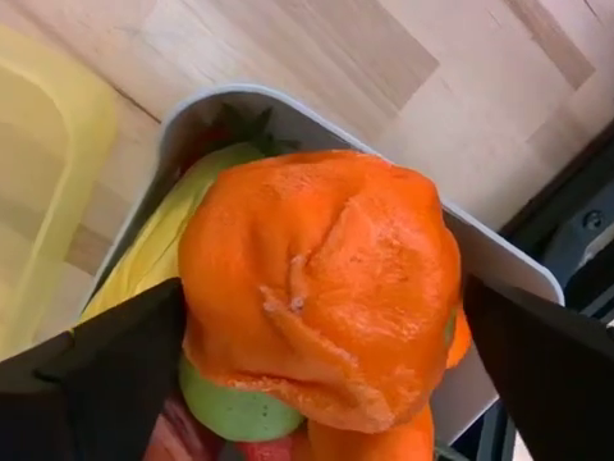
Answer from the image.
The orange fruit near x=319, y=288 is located 26 millimeters from the end effector's fingertips.
